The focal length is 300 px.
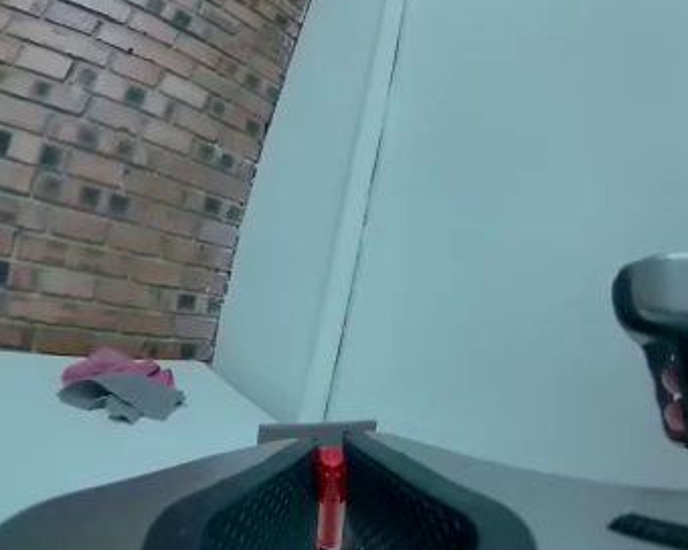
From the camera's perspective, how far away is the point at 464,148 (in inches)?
15.91

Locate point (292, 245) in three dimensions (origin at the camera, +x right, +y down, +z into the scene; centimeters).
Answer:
(-10.1, -5.9, 59.5)

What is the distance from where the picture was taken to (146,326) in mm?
612

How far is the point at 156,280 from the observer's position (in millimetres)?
622

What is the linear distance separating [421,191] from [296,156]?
0.343m

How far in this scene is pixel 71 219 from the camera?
47.6 cm

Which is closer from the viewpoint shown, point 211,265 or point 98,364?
point 98,364

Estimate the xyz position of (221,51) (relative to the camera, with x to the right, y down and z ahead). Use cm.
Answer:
(-30.4, -57.9, 65.4)

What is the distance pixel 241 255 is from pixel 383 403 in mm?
504

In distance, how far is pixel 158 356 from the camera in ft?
2.080

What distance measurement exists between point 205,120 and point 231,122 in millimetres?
72

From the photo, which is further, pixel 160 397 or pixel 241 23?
pixel 241 23

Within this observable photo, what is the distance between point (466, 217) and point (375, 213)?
0.148 meters

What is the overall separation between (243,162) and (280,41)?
15.93 inches

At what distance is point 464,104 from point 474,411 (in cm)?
42.6

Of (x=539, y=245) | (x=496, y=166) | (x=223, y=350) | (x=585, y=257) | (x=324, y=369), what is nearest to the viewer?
(x=585, y=257)

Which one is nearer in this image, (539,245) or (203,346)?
(539,245)

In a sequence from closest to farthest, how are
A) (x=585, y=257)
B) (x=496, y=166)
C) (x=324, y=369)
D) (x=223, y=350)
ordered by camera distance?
(x=585, y=257) → (x=496, y=166) → (x=324, y=369) → (x=223, y=350)

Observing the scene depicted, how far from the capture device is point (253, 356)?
0.609 meters

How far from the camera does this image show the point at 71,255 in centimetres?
48.3

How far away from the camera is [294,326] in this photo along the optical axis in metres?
0.537

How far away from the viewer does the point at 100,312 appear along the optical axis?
1.751 ft

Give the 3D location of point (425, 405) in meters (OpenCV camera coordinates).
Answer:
(0.106, 0.166, 0.365)
